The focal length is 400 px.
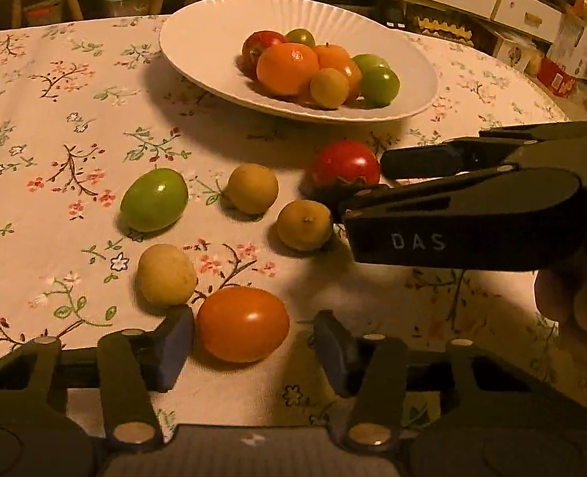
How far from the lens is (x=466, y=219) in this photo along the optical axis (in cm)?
10.6

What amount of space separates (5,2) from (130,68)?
3.565 feet

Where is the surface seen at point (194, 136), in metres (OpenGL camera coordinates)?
(-0.061, 0.064, -0.239)

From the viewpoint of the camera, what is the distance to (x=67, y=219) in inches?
7.17

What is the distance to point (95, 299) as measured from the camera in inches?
6.31

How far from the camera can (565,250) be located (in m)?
0.089

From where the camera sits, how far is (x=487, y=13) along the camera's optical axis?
125.8cm

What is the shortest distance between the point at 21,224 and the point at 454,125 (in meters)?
0.326

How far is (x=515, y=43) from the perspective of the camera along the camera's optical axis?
4.479ft

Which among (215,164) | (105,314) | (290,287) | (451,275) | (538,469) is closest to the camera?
(538,469)

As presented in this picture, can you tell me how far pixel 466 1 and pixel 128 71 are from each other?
1.432 metres

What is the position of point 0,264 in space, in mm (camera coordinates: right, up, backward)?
(-141, -14, -156)

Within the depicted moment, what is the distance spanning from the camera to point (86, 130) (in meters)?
0.224

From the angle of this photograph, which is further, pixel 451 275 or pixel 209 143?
pixel 209 143

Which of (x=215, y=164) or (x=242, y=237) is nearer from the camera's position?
(x=242, y=237)

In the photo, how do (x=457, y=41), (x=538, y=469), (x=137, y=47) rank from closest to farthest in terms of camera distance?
(x=538, y=469)
(x=137, y=47)
(x=457, y=41)

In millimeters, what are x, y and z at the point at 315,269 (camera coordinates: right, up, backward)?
(11, -15, -196)

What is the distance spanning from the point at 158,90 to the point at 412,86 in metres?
0.188

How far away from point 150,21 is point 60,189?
0.777ft

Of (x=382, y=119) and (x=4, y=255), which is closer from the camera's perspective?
(x=4, y=255)

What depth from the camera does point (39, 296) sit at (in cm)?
15.3

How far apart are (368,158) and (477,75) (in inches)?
12.20

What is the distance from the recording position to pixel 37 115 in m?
0.224
